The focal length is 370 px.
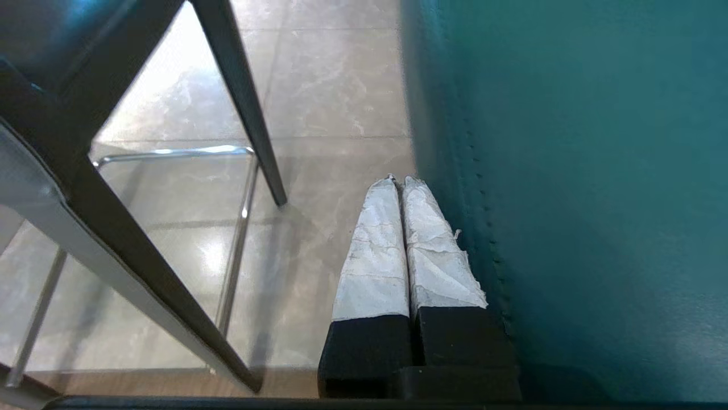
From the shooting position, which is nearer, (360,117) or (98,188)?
(98,188)

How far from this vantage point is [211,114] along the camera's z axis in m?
1.128

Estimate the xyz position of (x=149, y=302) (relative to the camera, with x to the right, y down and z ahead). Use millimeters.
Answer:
(-209, 93, 360)

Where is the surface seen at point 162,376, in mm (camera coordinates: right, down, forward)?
(-369, 309, 672)

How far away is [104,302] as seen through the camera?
0.757 metres

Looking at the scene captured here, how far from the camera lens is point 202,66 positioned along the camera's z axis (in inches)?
50.18

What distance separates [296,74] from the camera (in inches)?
48.73

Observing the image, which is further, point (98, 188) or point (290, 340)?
point (290, 340)

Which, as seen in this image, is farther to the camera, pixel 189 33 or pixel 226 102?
pixel 189 33

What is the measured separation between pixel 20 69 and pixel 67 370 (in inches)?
26.87

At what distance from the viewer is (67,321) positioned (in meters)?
0.733

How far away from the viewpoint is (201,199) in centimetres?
92.0

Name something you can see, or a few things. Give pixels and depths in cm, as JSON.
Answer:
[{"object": "chrome footrest", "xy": [239, 228], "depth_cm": 86.0}]

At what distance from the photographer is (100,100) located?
0.931ft

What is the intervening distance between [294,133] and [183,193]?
13.31 inches

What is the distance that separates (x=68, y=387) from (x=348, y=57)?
116.2 centimetres

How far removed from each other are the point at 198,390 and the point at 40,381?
0.950ft

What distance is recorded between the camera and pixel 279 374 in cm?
67.5
